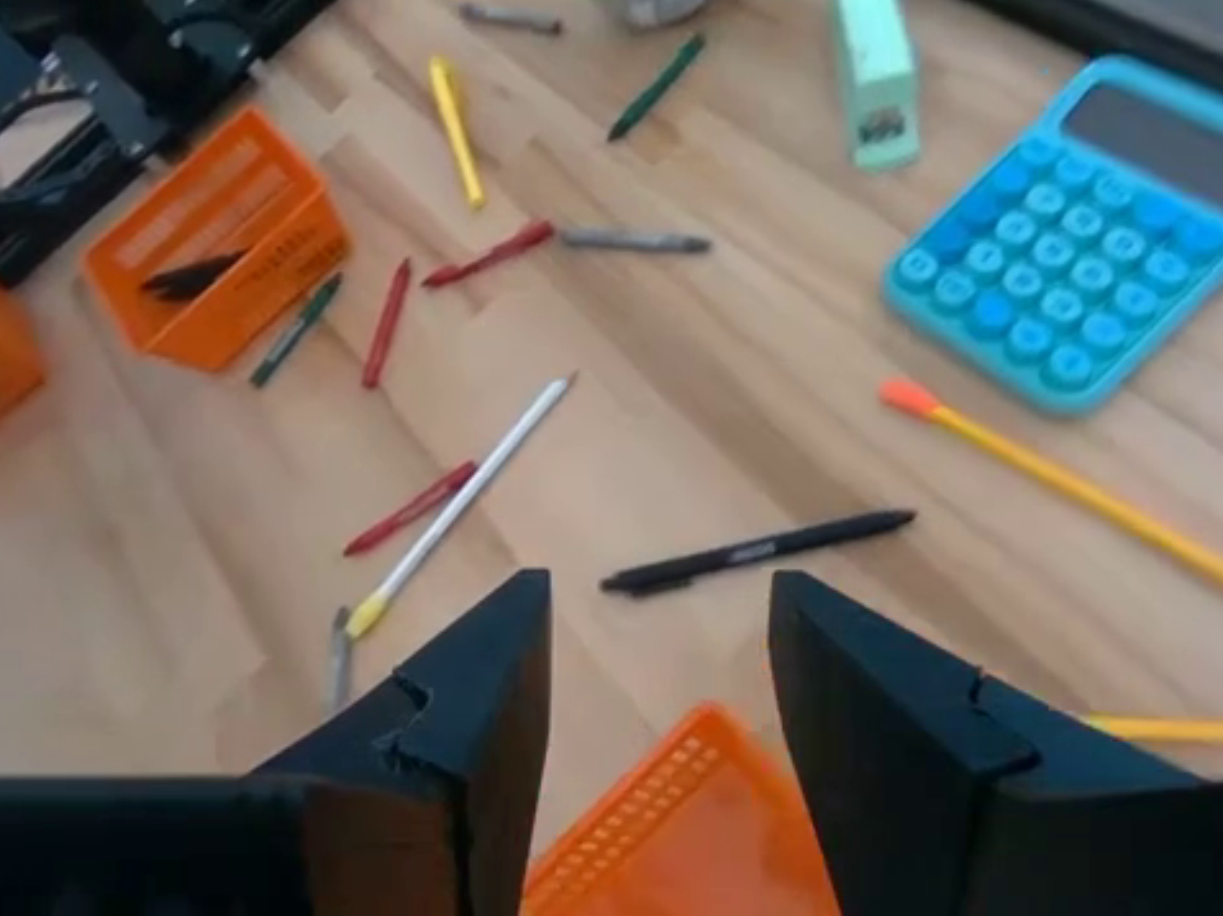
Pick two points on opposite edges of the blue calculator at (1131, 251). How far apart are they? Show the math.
Physical size ≈ 10.9 cm
Edges: (1020, 140), (1193, 312)
Size in pixels = √((1193 - 1020)² + (312 - 140)²) = 244 px
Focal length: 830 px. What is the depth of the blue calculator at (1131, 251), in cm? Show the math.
Distance = focal length × physical size / size in pixels = 830 × 10.9 / 244 = 37.1 cm
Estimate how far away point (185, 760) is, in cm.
43.7
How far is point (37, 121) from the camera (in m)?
0.722
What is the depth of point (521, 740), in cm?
8.1
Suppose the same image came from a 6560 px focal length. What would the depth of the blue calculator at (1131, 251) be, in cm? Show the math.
Distance = focal length × physical size / size in pixels = 6560 × 10.9 / 244 = 293.0 cm
